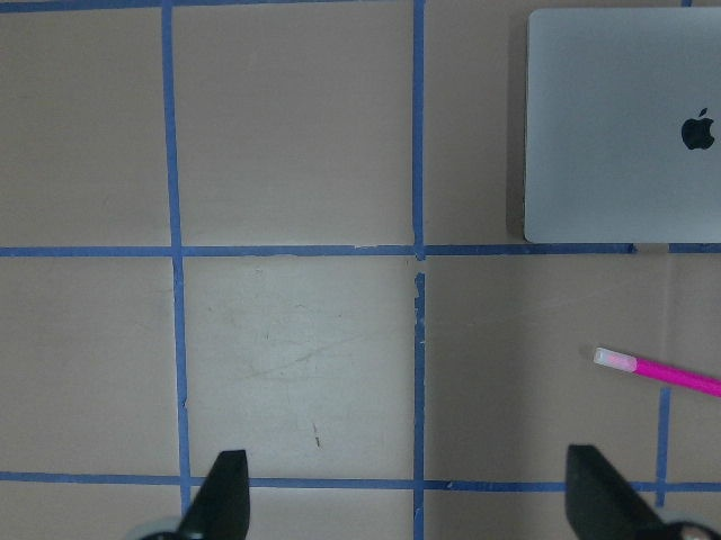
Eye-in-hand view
What depth does the camera see the spot at pixel [318, 493] at? No need to be exact.
Answer: 54 cm
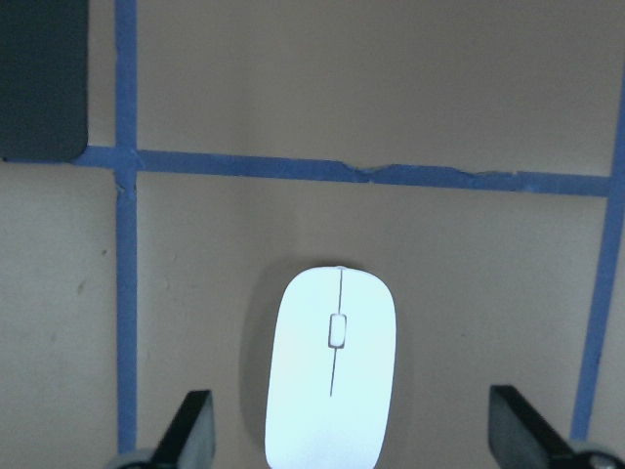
What depth does the camera see the spot at pixel [375, 120] at? No need to be exact.
Answer: 22 cm
